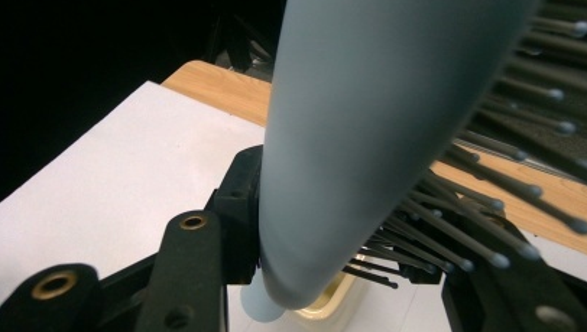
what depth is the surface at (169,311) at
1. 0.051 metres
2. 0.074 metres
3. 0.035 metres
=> 1
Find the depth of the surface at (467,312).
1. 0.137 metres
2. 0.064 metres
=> 2
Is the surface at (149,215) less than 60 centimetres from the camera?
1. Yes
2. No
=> 1
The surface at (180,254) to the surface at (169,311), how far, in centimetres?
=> 1.3 centimetres
